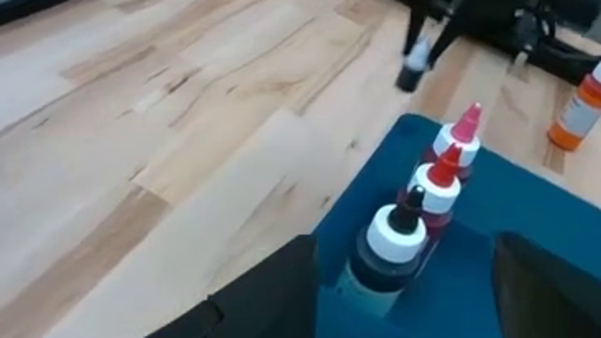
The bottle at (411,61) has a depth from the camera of 39.5 centimetres.
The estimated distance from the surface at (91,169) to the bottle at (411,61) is 23.9 centimetres.
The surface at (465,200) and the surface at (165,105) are 25.2 centimetres apart.
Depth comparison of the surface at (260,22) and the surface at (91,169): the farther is the surface at (260,22).
